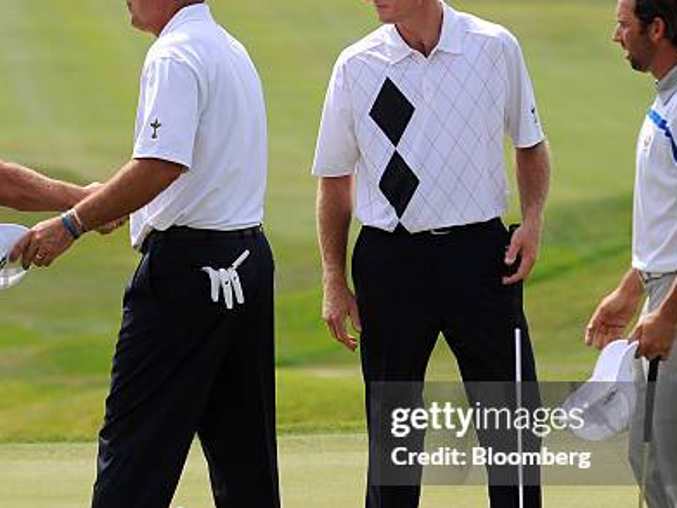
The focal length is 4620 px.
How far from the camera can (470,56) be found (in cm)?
1285

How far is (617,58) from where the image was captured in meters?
57.1

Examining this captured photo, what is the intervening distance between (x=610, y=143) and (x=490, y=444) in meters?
37.1

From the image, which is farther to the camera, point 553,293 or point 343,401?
point 553,293

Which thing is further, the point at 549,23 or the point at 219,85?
the point at 549,23

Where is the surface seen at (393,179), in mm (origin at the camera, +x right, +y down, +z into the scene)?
(154, -207, 12850)

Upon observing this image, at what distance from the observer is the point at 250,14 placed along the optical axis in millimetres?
59808

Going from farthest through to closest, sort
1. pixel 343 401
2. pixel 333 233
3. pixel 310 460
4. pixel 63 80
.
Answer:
1. pixel 63 80
2. pixel 343 401
3. pixel 310 460
4. pixel 333 233

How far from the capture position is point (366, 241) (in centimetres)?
1303

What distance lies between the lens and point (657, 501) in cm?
1146

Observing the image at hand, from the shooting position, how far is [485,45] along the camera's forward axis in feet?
42.2

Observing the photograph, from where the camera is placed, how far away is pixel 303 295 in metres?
42.2

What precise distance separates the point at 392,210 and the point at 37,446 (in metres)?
9.27

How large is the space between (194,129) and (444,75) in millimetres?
1740

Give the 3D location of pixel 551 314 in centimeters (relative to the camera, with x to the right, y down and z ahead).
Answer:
(179, 51, 3890)

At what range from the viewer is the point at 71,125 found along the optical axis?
166 ft

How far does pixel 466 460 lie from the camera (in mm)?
16845

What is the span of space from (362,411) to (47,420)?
82.0 inches

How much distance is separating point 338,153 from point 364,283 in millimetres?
379

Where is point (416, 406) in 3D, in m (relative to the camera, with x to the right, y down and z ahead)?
(0.22, 0.43, 13.01)

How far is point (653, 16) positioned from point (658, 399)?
0.92 meters

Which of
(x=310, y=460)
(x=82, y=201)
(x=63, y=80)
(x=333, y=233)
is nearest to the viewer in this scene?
(x=82, y=201)
